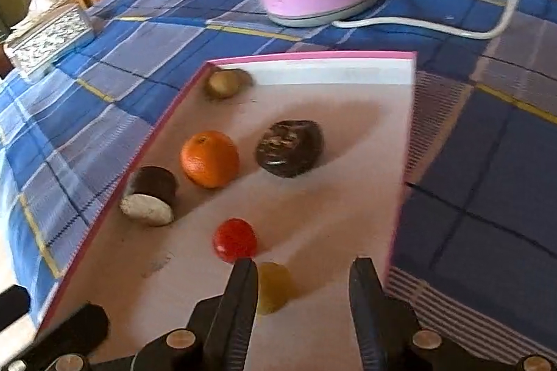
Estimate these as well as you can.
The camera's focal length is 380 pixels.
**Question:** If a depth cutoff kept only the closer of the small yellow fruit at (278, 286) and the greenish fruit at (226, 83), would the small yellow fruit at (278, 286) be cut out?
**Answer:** No.

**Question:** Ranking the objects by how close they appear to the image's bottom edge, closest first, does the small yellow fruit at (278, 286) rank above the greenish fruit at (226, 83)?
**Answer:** Yes.

